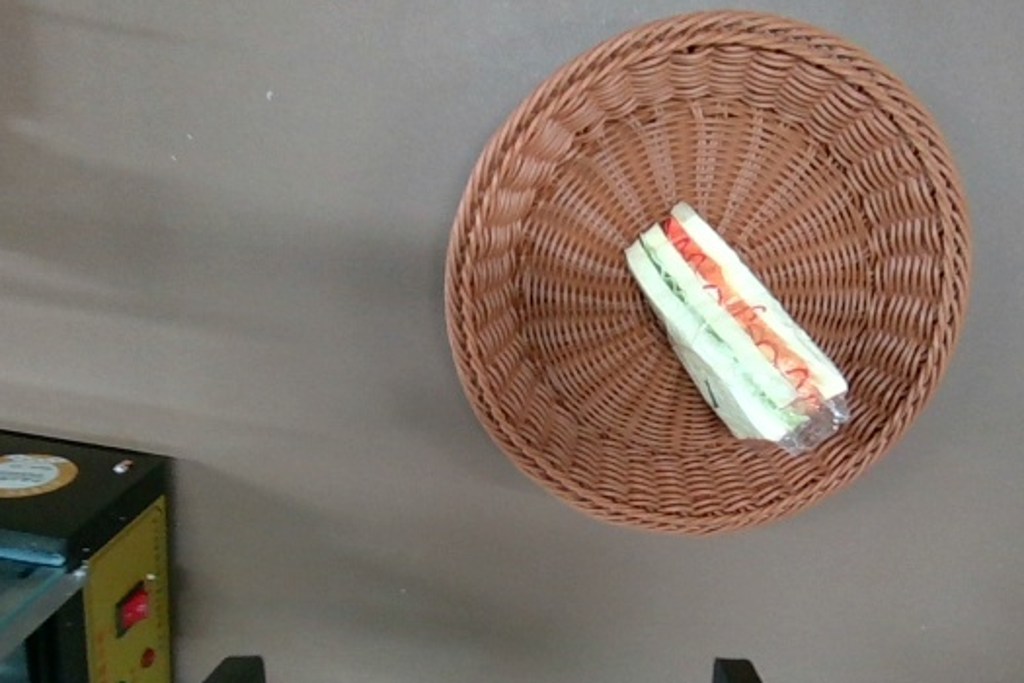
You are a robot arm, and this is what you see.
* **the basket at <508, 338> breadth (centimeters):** 29
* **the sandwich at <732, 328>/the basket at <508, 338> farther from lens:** basket
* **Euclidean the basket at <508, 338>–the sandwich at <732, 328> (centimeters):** 14
